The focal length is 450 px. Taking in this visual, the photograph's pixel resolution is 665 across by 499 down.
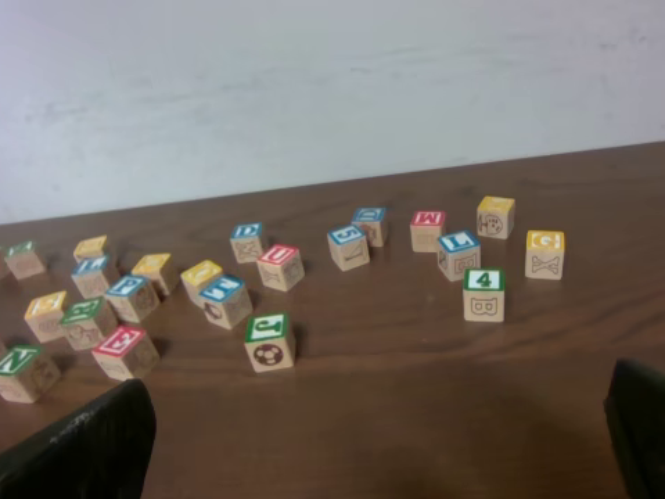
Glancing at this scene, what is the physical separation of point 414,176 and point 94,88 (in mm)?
422

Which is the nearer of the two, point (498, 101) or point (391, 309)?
point (391, 309)

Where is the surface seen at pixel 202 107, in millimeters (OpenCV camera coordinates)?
(-164, -182, 587)

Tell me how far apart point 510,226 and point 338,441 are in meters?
0.270

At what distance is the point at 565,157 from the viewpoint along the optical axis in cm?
57.2

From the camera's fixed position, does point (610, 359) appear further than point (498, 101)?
No

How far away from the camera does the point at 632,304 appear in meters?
0.327

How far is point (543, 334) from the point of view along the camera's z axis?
1.047 feet

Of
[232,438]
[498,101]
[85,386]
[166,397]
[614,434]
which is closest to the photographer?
[614,434]

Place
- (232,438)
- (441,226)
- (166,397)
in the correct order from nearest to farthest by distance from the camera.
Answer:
(232,438)
(166,397)
(441,226)

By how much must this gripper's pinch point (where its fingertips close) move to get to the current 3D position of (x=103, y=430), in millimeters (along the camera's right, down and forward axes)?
(-47, -3, -14)

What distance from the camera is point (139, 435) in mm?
92

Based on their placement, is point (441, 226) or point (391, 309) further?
point (441, 226)

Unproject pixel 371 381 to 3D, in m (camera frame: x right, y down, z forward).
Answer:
(0.028, 0.093, 0.314)

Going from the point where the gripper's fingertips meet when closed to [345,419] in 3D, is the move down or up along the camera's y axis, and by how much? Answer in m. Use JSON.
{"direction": "down", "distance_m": 0.076}

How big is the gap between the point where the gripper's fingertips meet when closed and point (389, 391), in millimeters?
221

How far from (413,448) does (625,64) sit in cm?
53.1

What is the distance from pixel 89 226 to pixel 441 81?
1.656ft

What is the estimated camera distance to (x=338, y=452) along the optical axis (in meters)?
0.272

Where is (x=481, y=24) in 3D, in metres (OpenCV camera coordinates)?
(0.175, -0.264, 0.511)

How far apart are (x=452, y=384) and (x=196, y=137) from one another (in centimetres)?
47.0

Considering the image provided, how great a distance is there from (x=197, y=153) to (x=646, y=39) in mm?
581

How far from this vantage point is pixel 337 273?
434 millimetres

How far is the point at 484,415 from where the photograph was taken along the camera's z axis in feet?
0.898

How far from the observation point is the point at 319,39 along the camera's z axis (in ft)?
1.753

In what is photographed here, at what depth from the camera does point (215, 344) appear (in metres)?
0.379

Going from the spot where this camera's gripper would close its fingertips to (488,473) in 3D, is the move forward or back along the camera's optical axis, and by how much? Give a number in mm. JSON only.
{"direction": "forward", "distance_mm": 147}
